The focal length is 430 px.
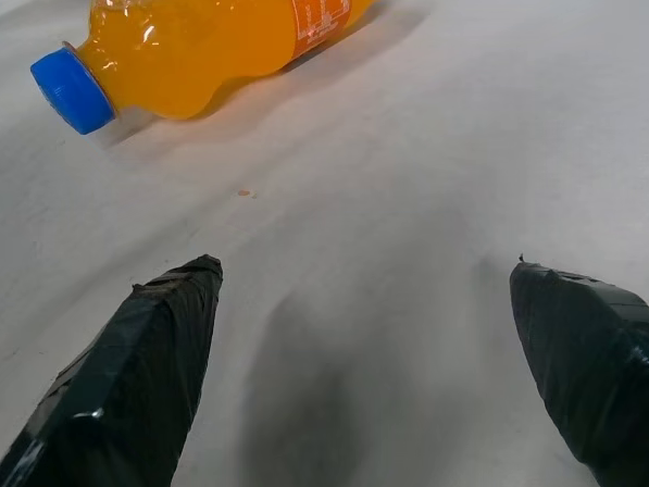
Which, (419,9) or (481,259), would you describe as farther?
(419,9)

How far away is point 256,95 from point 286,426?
0.142m

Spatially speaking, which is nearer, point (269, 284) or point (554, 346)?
point (554, 346)

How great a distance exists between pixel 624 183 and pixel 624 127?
1.11 inches

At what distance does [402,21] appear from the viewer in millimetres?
213

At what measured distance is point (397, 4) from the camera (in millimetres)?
224

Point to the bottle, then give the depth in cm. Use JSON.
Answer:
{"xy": [216, 35], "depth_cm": 15.8}

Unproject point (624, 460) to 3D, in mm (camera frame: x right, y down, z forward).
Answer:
(44, 32, 63)

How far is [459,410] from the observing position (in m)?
0.097

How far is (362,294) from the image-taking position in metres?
0.121

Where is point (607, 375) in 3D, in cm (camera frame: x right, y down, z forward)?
(4.4, 2.1, 6.7)

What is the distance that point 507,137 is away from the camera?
15.3 centimetres

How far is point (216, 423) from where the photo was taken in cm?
10.1

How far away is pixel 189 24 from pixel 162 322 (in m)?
0.126

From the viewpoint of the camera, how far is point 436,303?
0.116m

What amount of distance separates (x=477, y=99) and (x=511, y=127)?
20mm

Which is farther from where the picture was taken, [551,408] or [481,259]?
[481,259]

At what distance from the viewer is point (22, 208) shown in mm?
161
